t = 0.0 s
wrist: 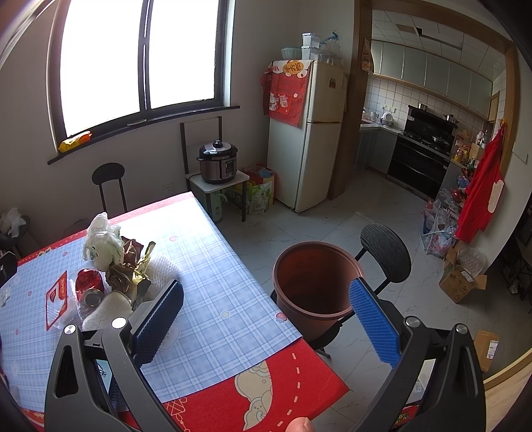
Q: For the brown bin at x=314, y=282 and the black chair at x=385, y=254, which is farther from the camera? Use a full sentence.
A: Of the two, the brown bin at x=314, y=282 and the black chair at x=385, y=254, the farther is the brown bin.
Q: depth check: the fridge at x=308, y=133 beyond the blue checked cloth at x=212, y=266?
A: yes
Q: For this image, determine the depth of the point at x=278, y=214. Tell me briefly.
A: The point at x=278, y=214 sits 193 cm from the camera.
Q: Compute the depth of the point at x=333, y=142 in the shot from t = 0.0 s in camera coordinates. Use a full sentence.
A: The point at x=333, y=142 in the shot from t = 0.0 s has a depth from the camera of 170 cm.
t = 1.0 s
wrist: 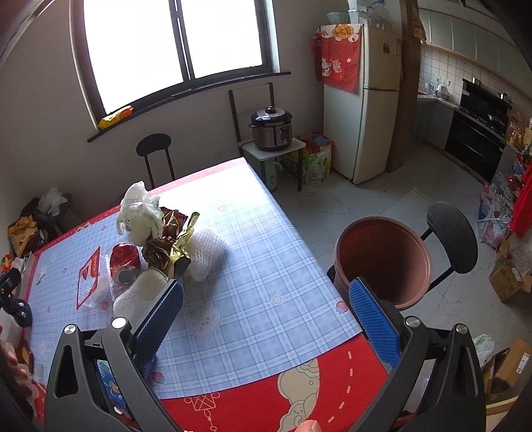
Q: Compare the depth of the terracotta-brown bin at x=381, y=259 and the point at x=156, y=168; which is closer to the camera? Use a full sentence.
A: Weighing the terracotta-brown bin at x=381, y=259 against the point at x=156, y=168 for camera distance, the nearer is the terracotta-brown bin at x=381, y=259.
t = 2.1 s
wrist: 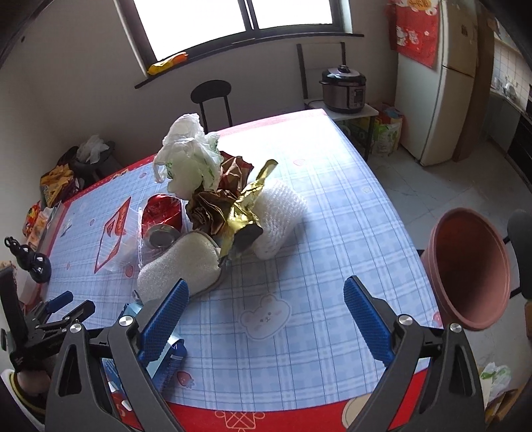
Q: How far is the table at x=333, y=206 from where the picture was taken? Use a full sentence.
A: In this image, the depth of the table at x=333, y=206 is roughly 33 cm.
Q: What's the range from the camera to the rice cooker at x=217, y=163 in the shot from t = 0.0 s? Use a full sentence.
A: Seen from the camera, the rice cooker at x=217, y=163 in the shot from t = 0.0 s lies at a depth of 133 cm.
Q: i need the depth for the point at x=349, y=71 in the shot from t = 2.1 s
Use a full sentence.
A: The distance between the lens and the point at x=349, y=71 in the shot from t = 2.1 s is 88 cm.
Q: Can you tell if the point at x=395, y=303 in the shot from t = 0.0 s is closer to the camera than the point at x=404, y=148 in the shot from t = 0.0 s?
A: yes
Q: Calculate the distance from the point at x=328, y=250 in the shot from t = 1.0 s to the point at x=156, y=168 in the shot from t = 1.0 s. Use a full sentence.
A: The 3D distance between the point at x=328, y=250 in the shot from t = 1.0 s and the point at x=156, y=168 in the shot from t = 1.0 s comes to 133 cm.
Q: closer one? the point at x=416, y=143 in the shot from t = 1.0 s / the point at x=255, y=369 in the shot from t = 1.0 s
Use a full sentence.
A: The point at x=416, y=143 in the shot from t = 1.0 s and the point at x=255, y=369 in the shot from t = 1.0 s differ in depth, and the closer of them is the point at x=255, y=369 in the shot from t = 1.0 s.
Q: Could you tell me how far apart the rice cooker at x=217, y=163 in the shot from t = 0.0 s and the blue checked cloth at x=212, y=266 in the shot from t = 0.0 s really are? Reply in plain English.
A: Straight-line distance, the rice cooker at x=217, y=163 in the shot from t = 0.0 s to the blue checked cloth at x=212, y=266 in the shot from t = 0.0 s: 99 cm.
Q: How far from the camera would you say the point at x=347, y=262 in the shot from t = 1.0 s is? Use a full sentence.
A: Looking through the camera, the point at x=347, y=262 in the shot from t = 1.0 s is about 53 cm away.
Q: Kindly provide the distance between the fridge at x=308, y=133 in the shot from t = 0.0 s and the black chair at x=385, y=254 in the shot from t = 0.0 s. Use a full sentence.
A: The direct distance between the fridge at x=308, y=133 in the shot from t = 0.0 s and the black chair at x=385, y=254 in the shot from t = 0.0 s works out to 118 cm.
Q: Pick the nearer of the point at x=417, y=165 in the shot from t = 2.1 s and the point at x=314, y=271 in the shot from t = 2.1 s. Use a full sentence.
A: In the comparison between the point at x=417, y=165 in the shot from t = 2.1 s and the point at x=314, y=271 in the shot from t = 2.1 s, the closer to the camera is the point at x=314, y=271 in the shot from t = 2.1 s.
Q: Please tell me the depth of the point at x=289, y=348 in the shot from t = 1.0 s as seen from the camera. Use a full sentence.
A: The camera depth at the point at x=289, y=348 in the shot from t = 1.0 s is 28 cm.
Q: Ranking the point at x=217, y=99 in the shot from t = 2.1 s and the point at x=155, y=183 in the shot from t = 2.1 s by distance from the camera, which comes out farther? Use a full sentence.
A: Looking at the point at x=217, y=99 in the shot from t = 2.1 s and the point at x=155, y=183 in the shot from t = 2.1 s, the one further back is the point at x=217, y=99 in the shot from t = 2.1 s.
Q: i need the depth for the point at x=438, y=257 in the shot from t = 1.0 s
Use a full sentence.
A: The range from the camera to the point at x=438, y=257 in the shot from t = 1.0 s is 108 cm.
